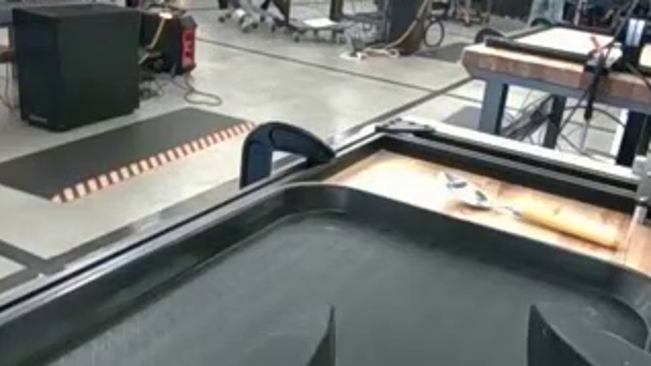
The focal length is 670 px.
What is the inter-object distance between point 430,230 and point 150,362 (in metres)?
0.29

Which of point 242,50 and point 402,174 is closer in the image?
point 402,174

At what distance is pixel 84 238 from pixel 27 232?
0.20 m

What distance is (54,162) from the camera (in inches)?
118.49

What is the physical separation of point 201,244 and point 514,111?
1.78 meters

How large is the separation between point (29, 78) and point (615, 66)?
9.121 feet

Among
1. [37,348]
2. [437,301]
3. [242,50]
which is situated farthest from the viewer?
[242,50]

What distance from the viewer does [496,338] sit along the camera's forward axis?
437 millimetres

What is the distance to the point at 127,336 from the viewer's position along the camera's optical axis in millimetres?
410

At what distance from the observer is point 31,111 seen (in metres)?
3.43

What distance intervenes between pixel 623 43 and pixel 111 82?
2.75 meters

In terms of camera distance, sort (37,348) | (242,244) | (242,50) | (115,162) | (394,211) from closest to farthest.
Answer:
(37,348) → (242,244) → (394,211) → (115,162) → (242,50)

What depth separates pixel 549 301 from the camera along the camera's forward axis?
0.49 metres

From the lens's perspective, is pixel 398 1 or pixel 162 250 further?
pixel 398 1

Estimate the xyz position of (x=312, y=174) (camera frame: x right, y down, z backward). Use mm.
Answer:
(-12, -8, -682)

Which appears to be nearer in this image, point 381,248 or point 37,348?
point 37,348

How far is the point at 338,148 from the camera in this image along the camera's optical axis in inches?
29.96

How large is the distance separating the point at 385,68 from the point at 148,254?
497.9 centimetres

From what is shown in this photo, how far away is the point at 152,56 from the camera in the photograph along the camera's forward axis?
446.0 cm

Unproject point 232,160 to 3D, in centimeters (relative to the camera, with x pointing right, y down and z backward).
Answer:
(-44.2, -10.4, -325.8)

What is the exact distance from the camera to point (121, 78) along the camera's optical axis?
367.8cm

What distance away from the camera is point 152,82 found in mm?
4453

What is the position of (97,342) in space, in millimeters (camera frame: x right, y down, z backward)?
(-135, 95, -400)
